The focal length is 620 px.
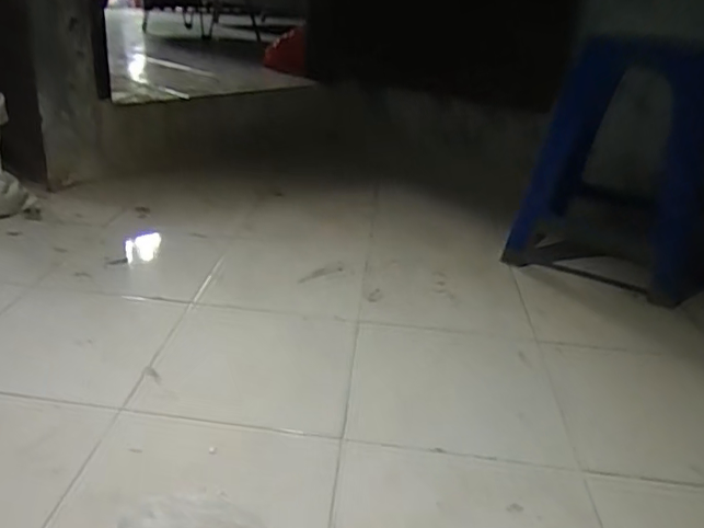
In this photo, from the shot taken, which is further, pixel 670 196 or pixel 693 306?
pixel 670 196

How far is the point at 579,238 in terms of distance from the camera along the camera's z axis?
4.784 ft

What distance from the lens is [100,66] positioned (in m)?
1.809

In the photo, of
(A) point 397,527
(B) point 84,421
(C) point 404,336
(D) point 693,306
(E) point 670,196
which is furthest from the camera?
(E) point 670,196

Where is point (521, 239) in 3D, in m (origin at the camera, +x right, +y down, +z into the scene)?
(0.388, -0.056, 1.458)

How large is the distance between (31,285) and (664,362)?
1.186 metres

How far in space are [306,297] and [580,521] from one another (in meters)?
0.655

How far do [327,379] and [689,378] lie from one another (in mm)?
580

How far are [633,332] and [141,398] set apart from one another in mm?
857

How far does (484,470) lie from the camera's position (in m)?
0.806

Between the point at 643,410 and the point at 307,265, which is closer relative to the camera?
the point at 643,410

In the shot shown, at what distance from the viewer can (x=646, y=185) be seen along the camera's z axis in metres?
1.451

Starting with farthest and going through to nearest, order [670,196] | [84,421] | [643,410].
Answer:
[670,196]
[643,410]
[84,421]

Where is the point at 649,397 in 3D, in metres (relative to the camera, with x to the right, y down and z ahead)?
(0.454, 0.204, 0.986)

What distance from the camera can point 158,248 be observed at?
1.434 metres

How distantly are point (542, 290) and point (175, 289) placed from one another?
0.744m

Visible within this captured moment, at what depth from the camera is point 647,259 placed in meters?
1.339

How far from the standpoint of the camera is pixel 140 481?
73.7 cm

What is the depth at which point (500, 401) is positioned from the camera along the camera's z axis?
0.935m

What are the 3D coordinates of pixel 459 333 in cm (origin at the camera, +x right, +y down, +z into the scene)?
(18.6, 12.2, 110.1)

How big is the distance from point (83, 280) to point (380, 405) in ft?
2.266

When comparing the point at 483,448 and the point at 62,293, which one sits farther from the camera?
the point at 62,293

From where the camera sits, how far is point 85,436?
79.8cm
